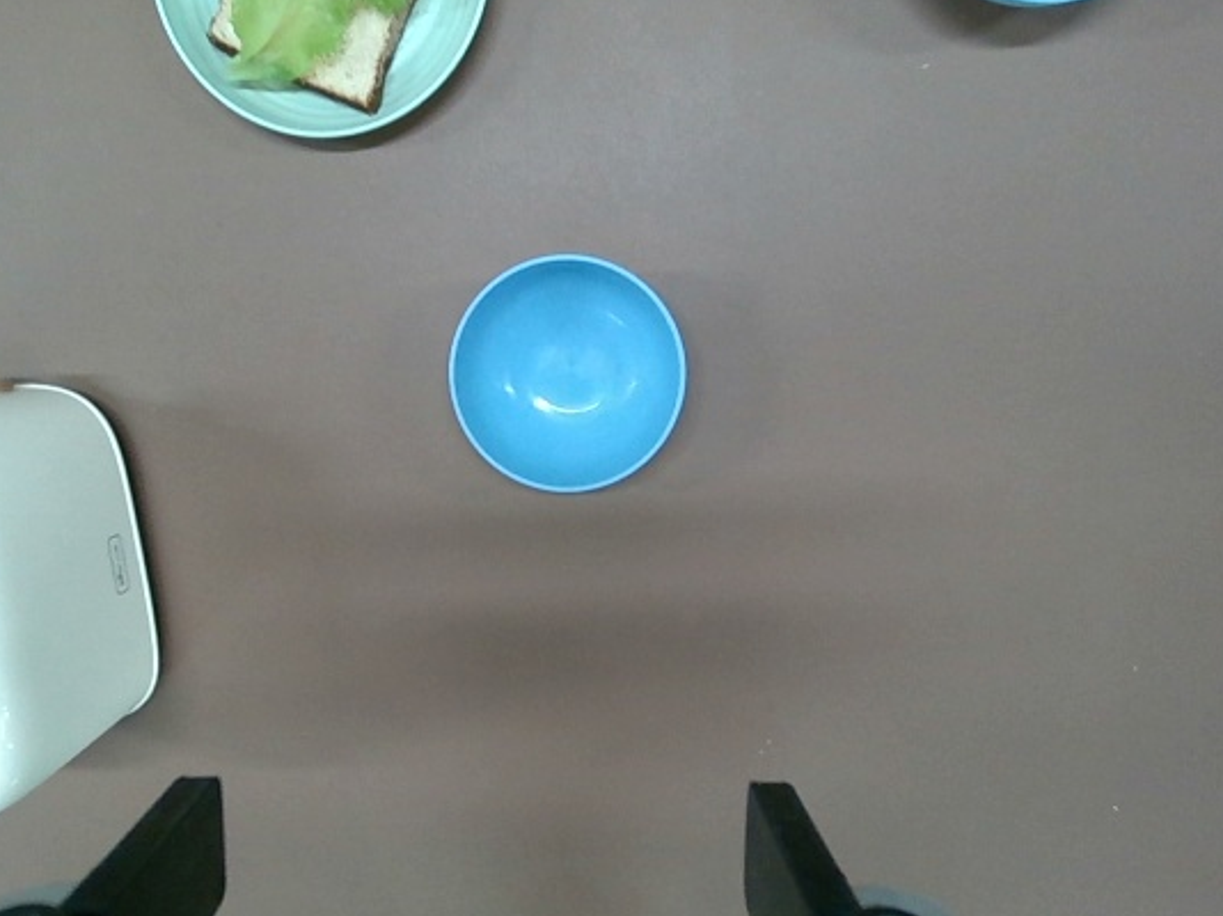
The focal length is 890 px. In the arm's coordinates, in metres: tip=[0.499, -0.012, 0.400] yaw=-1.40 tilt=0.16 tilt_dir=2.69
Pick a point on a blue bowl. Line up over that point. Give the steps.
Blue bowl: at (566, 374)
Going straight down, the gripper lands at: (588, 428)
Error right in the image ≈ -0.014 m
Error up in the image ≈ 0.033 m
Image right, in the arm's axes = (cos(yaw), sin(yaw)) = (cos(-1.40), sin(-1.40)) = (0.170, -0.985)
Image up, in the arm's axes = (-sin(yaw), cos(yaw)) = (0.985, 0.170)
Move = error right · image right + error up · image up = -0.014 · (0.170, -0.985) + 0.033 · (0.985, 0.170) = (0.030, 0.019) m
Target = tip + move = (0.499, -0.012) + (0.030, 0.019) = (0.529, 0.007) m
Distance to move = √(0.030² + 0.019²) = 0.036 m
Lined up before moving (within 0.02 m)? 0.036 ≥ 0.02, so no
